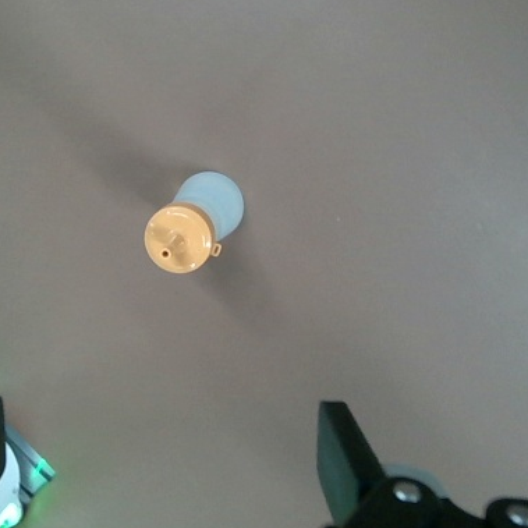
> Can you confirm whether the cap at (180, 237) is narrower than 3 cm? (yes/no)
No
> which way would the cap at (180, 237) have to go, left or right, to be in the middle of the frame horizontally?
right
